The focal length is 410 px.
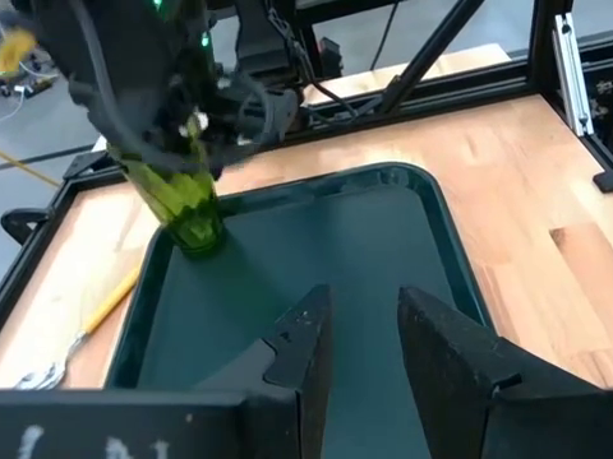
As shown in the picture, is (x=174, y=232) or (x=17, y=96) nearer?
(x=174, y=232)

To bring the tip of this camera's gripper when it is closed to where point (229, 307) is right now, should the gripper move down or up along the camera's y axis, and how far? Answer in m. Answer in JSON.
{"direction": "down", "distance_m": 0.064}

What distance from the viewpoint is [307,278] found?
1.461 feet

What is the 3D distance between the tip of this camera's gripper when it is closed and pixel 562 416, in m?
0.07

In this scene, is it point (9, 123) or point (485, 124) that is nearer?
point (485, 124)

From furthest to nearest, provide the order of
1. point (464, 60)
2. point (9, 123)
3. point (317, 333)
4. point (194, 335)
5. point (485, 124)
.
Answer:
point (9, 123) → point (464, 60) → point (485, 124) → point (194, 335) → point (317, 333)

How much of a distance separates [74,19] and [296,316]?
0.21 metres

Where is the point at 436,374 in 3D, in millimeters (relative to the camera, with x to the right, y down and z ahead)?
(25, 28, 77)

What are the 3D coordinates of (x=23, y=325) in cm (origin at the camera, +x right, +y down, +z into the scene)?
(-33.8, 11.6, 50.9)

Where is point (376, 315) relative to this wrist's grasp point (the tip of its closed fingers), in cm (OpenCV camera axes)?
(5.1, 6.2, 28.3)

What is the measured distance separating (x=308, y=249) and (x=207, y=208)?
12.4 cm

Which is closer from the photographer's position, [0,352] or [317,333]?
[317,333]

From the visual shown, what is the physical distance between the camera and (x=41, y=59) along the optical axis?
13.319 feet

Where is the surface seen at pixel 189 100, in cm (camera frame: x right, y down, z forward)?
(-8.2, -9.1, 29.6)

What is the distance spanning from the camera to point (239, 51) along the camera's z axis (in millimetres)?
524

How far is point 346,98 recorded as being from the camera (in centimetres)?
63.7

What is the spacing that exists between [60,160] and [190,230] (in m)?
2.72

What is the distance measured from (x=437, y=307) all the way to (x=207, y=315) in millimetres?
392

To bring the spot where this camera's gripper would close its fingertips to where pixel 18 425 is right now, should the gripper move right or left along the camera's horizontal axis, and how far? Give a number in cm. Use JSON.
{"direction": "left", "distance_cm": 4.1}

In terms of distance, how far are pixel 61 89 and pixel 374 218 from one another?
12.834ft

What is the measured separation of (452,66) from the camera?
651mm

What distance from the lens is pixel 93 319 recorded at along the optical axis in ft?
1.56

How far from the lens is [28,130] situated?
124.01 inches

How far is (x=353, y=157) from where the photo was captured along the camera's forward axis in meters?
0.57

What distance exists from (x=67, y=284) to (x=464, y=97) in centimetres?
58.7

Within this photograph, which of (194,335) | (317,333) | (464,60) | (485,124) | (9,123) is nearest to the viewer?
(317,333)

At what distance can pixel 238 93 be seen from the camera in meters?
0.33
